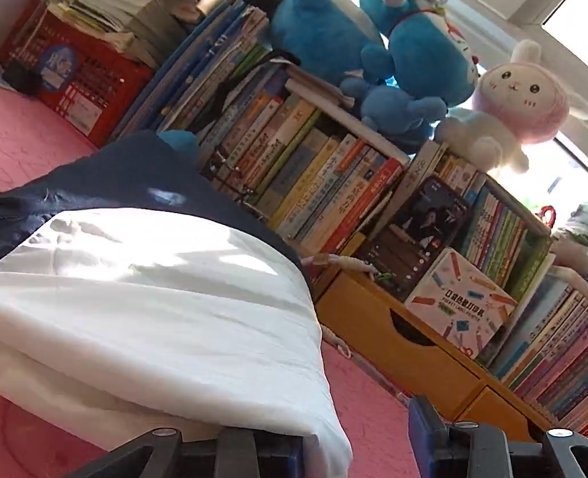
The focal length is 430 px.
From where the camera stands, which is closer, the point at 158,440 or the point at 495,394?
the point at 158,440

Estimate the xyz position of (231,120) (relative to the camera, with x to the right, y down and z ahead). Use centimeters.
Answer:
(-8.9, -16.5, 58.2)

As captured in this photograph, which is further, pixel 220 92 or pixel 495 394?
pixel 220 92

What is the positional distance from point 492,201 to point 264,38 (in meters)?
0.406

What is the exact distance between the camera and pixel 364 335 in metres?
0.519

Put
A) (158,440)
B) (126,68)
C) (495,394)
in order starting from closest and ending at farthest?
(158,440) → (495,394) → (126,68)

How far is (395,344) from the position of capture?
513 millimetres

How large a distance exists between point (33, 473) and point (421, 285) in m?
0.470

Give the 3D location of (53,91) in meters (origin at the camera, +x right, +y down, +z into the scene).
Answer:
(-0.392, -0.247, 0.589)

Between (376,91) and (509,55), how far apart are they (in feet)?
1.000

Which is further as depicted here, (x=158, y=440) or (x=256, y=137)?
(x=256, y=137)

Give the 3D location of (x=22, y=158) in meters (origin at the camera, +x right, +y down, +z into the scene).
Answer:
(-0.278, -0.090, 0.370)

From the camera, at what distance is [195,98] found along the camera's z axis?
1.868ft

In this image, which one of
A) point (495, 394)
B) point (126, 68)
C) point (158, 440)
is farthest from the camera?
point (126, 68)

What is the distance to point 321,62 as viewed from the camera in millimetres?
571

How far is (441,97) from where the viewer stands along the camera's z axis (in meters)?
0.558

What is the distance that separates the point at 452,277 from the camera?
50.4 cm

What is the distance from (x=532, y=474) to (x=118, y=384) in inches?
4.37

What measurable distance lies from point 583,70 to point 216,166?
2.151ft

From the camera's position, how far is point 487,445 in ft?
0.254

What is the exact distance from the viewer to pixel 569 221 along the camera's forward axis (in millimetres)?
585

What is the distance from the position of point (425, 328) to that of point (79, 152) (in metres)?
0.503

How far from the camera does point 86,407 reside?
0.390 ft
